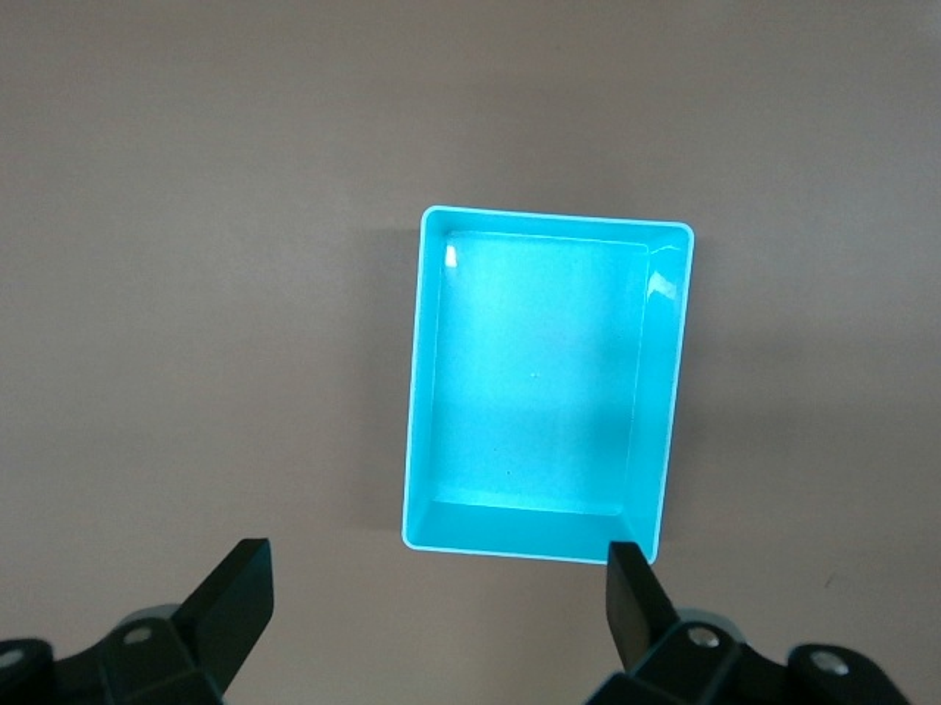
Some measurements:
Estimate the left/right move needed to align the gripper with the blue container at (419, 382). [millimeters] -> left: 44 mm
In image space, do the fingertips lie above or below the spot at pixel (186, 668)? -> above
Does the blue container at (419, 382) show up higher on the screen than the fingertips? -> yes
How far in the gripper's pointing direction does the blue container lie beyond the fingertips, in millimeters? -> roughly 392 mm
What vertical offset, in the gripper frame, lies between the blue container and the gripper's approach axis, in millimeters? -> up: 5 mm
